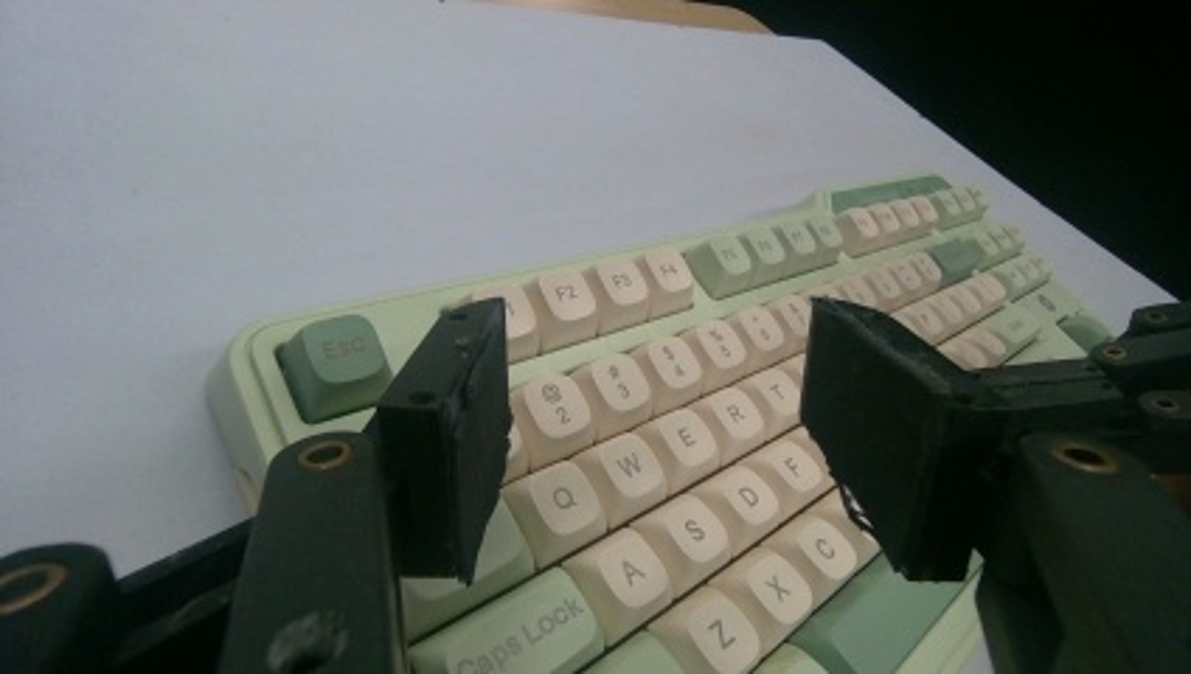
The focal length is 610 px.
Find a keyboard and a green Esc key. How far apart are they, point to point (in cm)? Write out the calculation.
Keyboard: pixel (681, 557), depth ≈ 12.6 cm
Green Esc key: pixel (332, 358), depth ≈ 12.0 cm
Gap across the image ≈ 8.1 cm
Depth gap = 12.6 - 12.0 = 0.6 cm
Distance = √(gap across the image² + depth gap²) = √(8.1² + 0.6²) = 8.1 cm
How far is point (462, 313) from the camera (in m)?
0.10
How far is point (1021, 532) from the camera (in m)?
0.06
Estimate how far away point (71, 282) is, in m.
0.15
